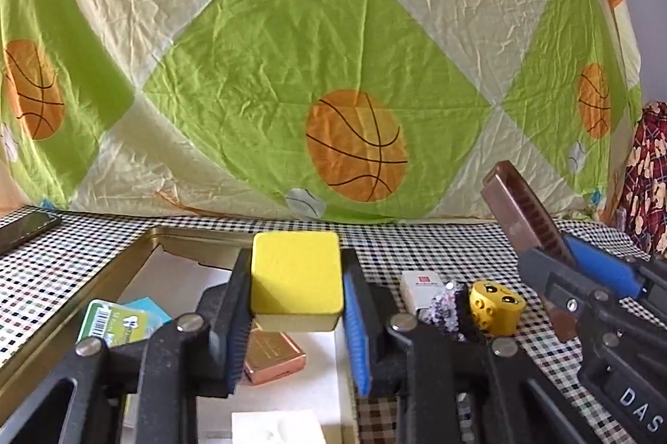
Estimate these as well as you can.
After a horizontal flip of this frame, like a selfie preview, where would the yellow smiley cylinder at column 496, row 306 appear: left or right? Answer: left
From the camera's view, which side of the white plug block at column 278, row 439 should you push, left or right, to slide it toward the phone at column 14, row 234? Answer: right
Dragging the yellow smiley cylinder at column 496, row 306 to the right in the image: toward the centre or away from the centre? Answer: away from the centre
With a depth crop keeping only points closer than some threshold, which of the yellow smiley cylinder at column 496, row 306 or the white plug block at column 278, row 439 could be kept while the other is removed? Answer: the white plug block
Should a person facing the camera turn right to look at the green card pack at column 112, row 320? Answer: yes
If the photo were mistakenly rotated 180 degrees and then flipped left-to-right, which side of centre would the green card pack at column 112, row 320 be on, right or left? Answer: left
